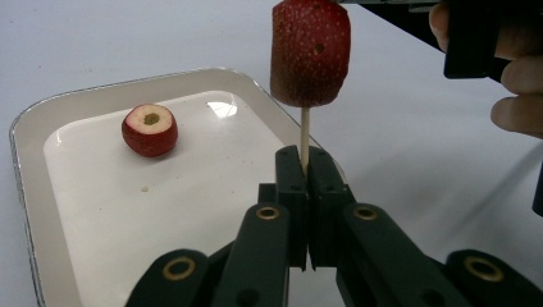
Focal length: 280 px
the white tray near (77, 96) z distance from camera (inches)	6.8
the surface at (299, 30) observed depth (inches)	3.0
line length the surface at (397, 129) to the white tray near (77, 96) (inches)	9.6
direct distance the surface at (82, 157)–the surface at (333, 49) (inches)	6.1
